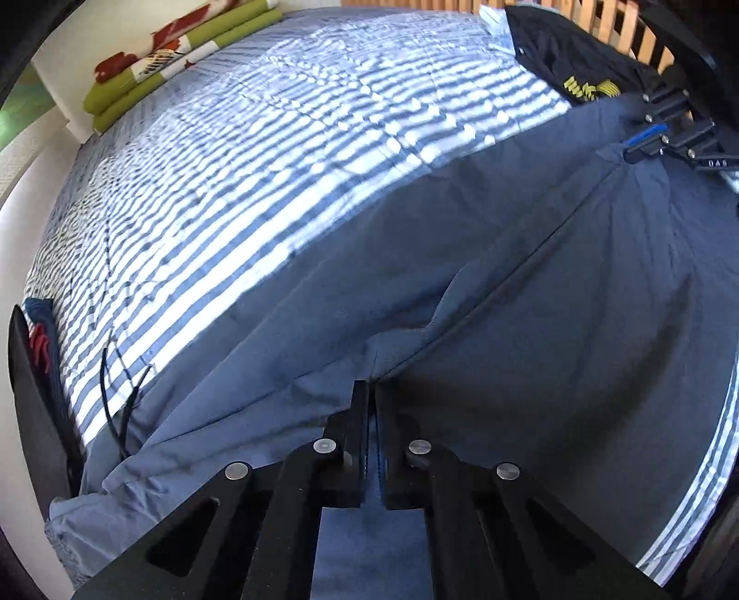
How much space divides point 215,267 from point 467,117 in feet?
0.85

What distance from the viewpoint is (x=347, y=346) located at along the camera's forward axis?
13.4cm

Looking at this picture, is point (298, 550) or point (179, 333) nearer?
point (298, 550)

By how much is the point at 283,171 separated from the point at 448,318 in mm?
176

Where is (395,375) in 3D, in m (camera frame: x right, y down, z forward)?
(0.012, 0.029, 0.126)

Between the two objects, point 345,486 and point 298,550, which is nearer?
point 298,550

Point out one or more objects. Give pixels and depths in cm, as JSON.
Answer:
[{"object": "bed", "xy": [277, 153], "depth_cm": 21.9}]

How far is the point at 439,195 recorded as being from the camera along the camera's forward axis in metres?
0.16

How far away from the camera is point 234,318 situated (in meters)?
0.16

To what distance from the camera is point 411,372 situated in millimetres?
125

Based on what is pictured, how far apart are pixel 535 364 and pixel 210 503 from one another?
138 mm

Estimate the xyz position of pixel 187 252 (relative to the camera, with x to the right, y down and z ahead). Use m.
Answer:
(-0.143, -0.045, 0.191)

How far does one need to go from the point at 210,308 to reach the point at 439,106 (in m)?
0.28

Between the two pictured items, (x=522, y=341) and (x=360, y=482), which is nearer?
(x=360, y=482)

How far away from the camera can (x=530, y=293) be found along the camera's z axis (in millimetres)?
130

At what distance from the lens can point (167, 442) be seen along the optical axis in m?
0.12

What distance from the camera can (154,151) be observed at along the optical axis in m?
0.30

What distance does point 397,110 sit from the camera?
23.3cm
